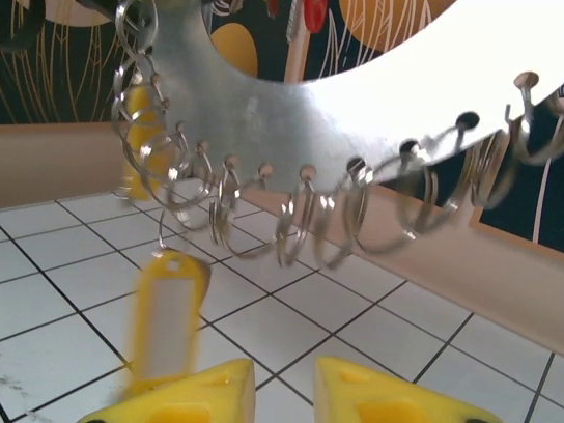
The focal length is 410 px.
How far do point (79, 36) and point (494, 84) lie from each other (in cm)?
78.9

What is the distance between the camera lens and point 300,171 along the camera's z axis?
0.095 meters

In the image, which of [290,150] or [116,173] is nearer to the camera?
[290,150]

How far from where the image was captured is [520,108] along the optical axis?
7.4 centimetres

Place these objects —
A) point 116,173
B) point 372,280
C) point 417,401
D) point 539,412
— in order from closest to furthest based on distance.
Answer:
1. point 417,401
2. point 539,412
3. point 372,280
4. point 116,173

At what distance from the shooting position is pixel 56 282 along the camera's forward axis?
47.5 cm

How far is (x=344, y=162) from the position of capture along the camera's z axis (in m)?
0.090

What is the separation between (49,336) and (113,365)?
0.078 meters

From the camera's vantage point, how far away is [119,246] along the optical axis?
576mm

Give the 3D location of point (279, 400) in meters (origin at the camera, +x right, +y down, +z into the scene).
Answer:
(-0.002, 0.173, 0.366)

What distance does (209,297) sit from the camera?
0.498 m

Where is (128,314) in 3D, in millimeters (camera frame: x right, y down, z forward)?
(-170, 114, 443)

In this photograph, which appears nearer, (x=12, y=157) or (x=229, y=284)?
(x=229, y=284)

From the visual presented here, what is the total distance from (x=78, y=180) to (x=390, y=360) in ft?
2.134

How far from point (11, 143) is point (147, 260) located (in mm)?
345

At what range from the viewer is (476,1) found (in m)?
0.080

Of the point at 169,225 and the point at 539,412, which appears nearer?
the point at 539,412

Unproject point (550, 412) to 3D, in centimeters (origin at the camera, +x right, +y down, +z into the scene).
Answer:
(27.0, 20.2, 40.4)

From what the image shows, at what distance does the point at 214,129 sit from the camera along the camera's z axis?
111 millimetres

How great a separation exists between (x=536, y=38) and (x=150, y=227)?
0.627 metres

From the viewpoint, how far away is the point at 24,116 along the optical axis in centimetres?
67.8

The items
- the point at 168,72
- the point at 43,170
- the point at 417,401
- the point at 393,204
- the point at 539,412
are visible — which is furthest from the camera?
the point at 43,170

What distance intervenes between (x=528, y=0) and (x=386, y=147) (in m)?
0.035
